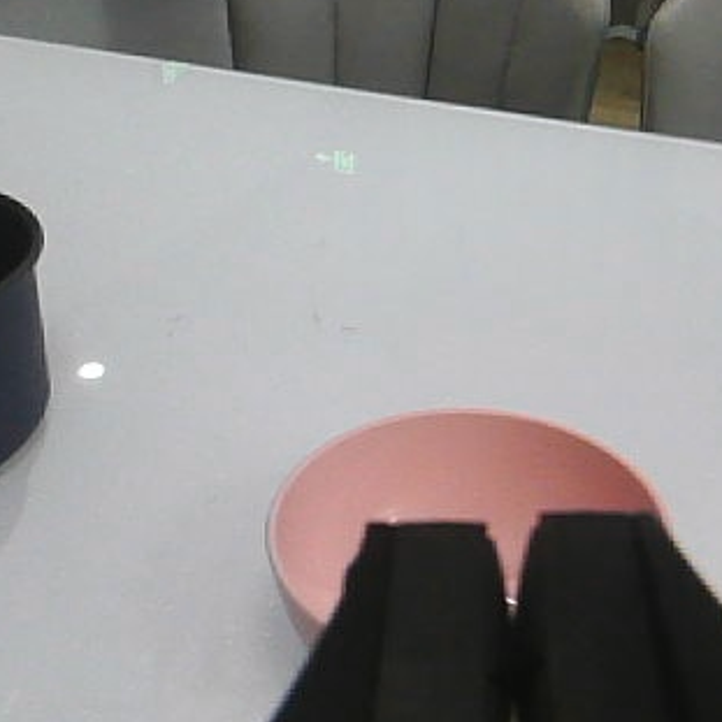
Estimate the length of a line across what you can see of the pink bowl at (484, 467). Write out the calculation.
Actual size ≈ 13.2 cm
Opposite edges: (267, 547), (630, 466)
Size in the image = √((630 - 267)² + (547 - 466)²) = 372 px
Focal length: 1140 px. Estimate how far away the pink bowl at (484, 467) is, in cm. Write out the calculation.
Depth = focal length × actual size / size in the image = 1140 × 13.2 / 372 = 40.5 cm
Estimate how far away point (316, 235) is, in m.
0.721
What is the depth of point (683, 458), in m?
0.526
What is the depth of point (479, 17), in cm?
140.5
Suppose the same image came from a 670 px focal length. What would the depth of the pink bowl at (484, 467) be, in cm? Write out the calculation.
Depth = focal length × actual size / size in the image = 670 × 13.2 / 372 = 23.8 cm
